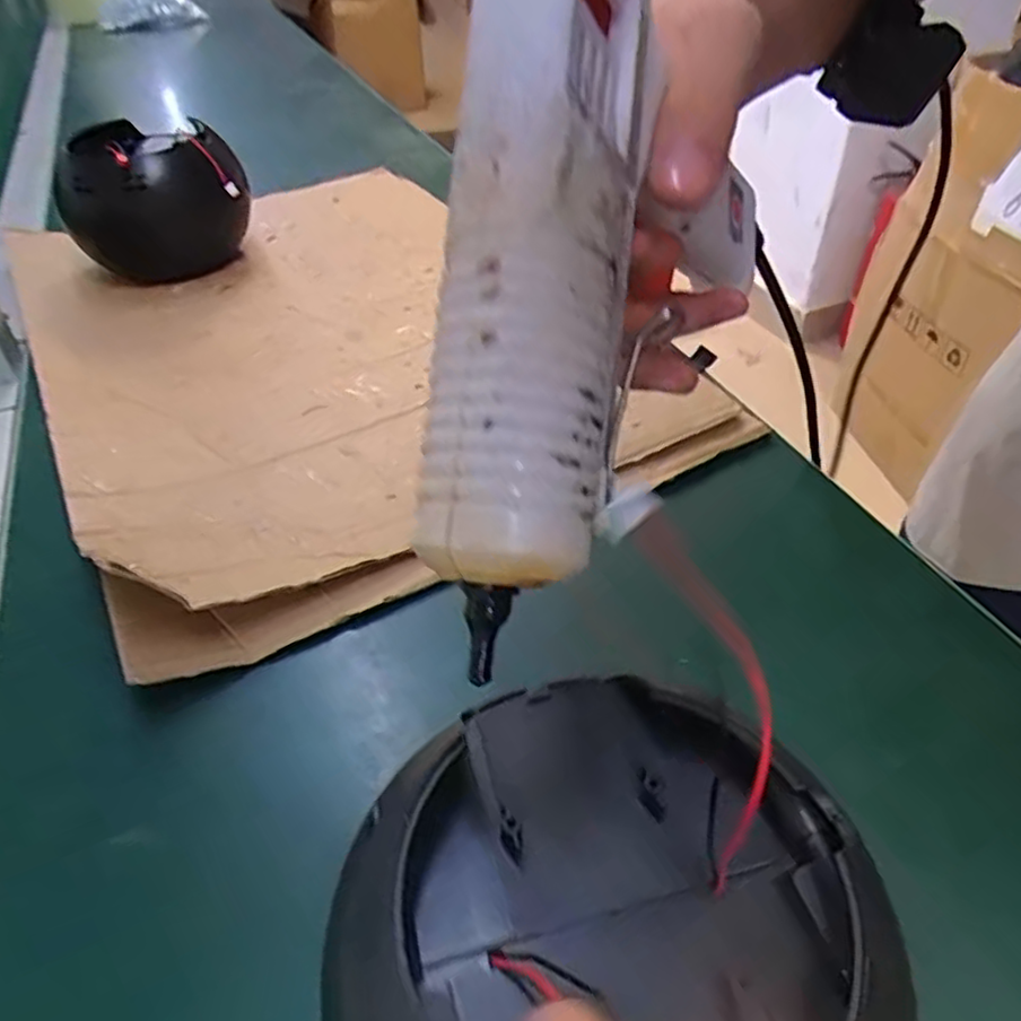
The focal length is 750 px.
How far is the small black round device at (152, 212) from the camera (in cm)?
55.7
